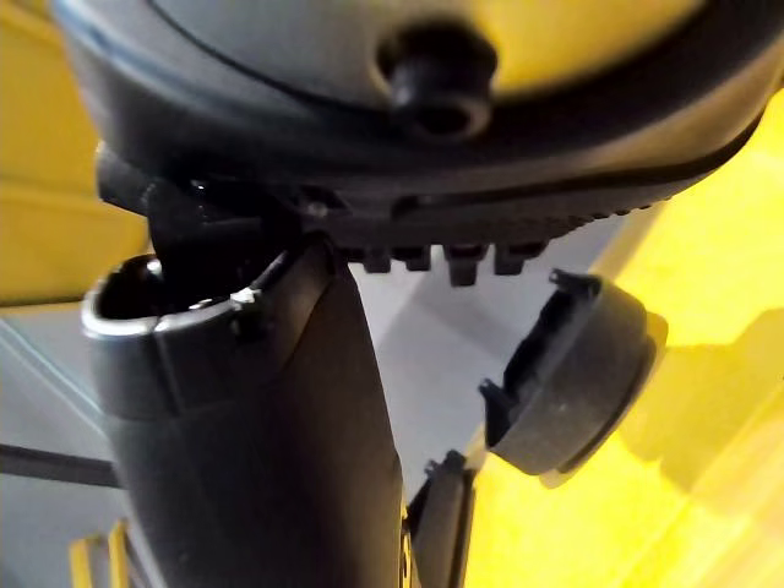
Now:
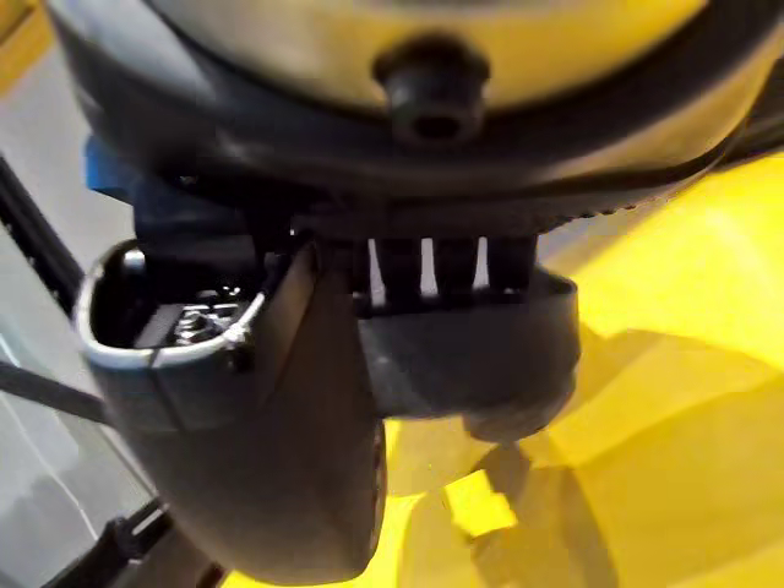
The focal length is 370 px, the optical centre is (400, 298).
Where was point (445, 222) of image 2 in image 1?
on the gripper
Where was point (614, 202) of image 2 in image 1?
on the gripper
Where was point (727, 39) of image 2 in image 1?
on the gripper
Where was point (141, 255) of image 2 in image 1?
on the gripper
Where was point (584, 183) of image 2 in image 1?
on the gripper
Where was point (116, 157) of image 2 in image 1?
on the gripper
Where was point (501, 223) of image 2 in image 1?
on the gripper
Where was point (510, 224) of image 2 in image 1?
on the gripper
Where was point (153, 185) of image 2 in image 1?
on the gripper
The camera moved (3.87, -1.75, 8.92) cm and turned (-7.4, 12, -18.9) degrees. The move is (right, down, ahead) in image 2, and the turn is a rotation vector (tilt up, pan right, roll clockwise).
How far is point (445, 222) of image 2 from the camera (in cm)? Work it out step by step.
In image 1: it moves with the camera, so can't triangulate
Depth ≈ 7.0 cm
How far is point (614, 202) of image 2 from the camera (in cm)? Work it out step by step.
In image 1: it moves with the camera, so can't triangulate
Depth ≈ 7.0 cm
